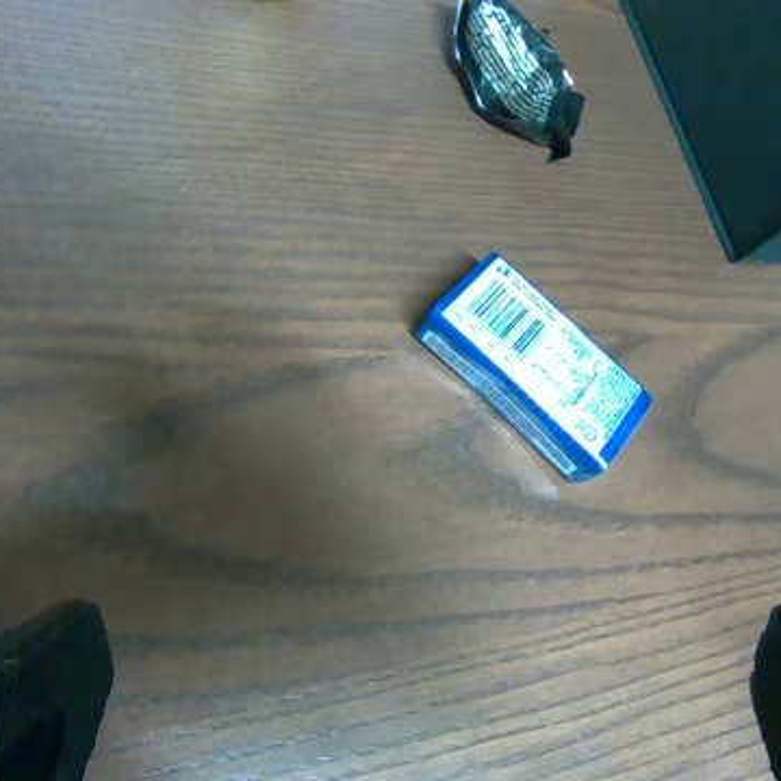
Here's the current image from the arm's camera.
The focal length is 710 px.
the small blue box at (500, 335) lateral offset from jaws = 2.4 centimetres to the right.
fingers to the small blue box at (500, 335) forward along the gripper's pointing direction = 14.4 centimetres.
